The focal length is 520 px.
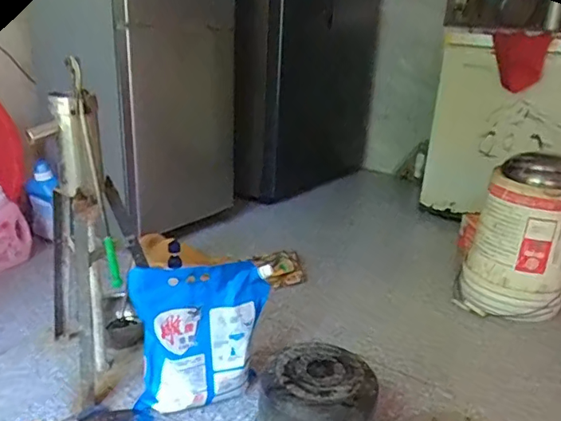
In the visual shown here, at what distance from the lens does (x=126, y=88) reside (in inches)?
63.07

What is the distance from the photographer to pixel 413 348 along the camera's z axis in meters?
1.39

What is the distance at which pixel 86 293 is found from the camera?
3.724 feet

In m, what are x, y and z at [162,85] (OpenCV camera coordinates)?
(-0.469, -0.494, 2.097)

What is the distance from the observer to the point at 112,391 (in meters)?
1.16

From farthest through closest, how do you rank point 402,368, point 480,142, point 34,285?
point 480,142, point 34,285, point 402,368

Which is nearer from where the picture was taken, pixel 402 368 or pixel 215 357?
pixel 215 357

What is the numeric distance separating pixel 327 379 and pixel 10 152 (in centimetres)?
133.4

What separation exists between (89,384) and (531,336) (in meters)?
1.22

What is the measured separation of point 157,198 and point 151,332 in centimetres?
153.8

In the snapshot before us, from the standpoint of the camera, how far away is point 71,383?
1.20 m

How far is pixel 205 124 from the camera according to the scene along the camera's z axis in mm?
2122

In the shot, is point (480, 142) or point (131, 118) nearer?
point (131, 118)

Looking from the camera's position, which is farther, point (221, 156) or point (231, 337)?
point (221, 156)

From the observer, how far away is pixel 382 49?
6.896 ft

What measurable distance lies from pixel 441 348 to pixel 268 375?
1.979ft

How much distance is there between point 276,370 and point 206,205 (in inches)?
59.21

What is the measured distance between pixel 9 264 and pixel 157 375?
810 mm

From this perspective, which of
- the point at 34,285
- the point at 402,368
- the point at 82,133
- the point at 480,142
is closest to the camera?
the point at 82,133

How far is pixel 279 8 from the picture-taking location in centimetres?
194.6

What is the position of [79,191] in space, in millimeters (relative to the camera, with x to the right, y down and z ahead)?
(-407, -38, 1071)

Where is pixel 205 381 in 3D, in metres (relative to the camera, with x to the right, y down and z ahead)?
(-0.158, 0.363, 1.108)

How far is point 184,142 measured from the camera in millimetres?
2257
